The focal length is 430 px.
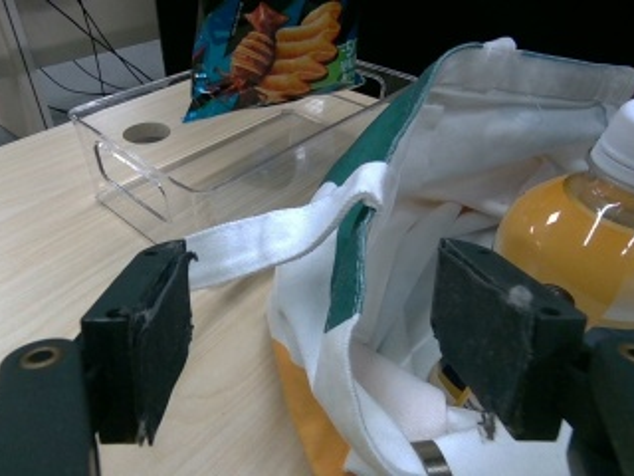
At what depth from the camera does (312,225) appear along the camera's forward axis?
0.163 metres

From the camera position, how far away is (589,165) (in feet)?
0.461

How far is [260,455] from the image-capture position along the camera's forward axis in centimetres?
20.7

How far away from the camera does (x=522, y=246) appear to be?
0.497 ft

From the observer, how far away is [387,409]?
18.4cm

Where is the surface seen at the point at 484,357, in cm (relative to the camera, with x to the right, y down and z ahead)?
(3.2, 2.3, 8.4)

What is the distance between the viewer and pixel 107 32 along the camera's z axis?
1493 mm

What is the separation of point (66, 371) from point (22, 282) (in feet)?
0.887

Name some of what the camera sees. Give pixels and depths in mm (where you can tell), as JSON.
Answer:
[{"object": "flat woven strap", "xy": [276, 238], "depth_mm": 157}, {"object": "tray", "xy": [157, 169]}]

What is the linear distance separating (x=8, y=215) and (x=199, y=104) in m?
0.177

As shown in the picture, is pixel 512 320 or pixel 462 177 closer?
pixel 512 320

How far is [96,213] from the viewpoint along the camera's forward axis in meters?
0.334

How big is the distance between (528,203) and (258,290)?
0.590 feet

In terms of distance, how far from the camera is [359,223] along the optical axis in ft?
0.489

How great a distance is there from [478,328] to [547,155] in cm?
27.9

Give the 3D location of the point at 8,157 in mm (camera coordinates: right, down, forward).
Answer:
(-294, -77, 385)

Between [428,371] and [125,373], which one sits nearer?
[125,373]

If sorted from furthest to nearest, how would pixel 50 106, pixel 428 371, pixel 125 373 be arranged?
1. pixel 50 106
2. pixel 428 371
3. pixel 125 373
